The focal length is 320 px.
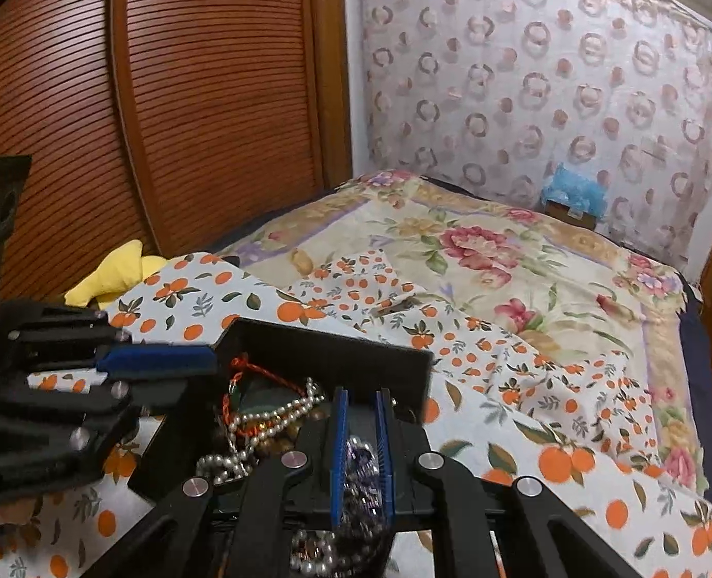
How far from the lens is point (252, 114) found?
0.894 metres

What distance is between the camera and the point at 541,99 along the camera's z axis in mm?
1296

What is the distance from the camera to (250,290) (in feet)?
1.014

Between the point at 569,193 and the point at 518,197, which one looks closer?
the point at 569,193

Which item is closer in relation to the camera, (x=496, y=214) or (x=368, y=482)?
(x=368, y=482)

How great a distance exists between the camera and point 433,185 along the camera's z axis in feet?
4.138

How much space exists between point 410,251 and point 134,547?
899 mm

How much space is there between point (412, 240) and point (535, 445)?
82.7 cm

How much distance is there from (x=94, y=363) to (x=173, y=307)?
0.209 m

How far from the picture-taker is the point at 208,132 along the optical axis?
79.3 cm

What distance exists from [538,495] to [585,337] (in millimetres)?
719

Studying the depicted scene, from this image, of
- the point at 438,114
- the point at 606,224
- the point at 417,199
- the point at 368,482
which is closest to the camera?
the point at 368,482

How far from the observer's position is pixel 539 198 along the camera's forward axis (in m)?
1.604

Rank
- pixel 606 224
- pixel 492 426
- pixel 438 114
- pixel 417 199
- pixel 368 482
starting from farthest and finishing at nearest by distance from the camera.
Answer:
pixel 438 114 > pixel 606 224 > pixel 417 199 > pixel 492 426 > pixel 368 482

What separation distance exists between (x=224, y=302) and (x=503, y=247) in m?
0.860

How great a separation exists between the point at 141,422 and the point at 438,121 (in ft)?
6.662

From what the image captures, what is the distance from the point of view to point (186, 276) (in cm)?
34.8

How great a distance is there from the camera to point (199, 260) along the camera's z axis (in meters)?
0.374

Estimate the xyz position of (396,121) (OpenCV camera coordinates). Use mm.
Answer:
(261, -1115, 1883)

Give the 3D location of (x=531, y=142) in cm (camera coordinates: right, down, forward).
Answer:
(97.8, -85.6, 146.9)

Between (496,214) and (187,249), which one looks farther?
(496,214)

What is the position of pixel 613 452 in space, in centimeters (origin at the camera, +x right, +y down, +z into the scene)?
(33.5, 20.0, 26.7)

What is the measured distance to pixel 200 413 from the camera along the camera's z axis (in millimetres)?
160
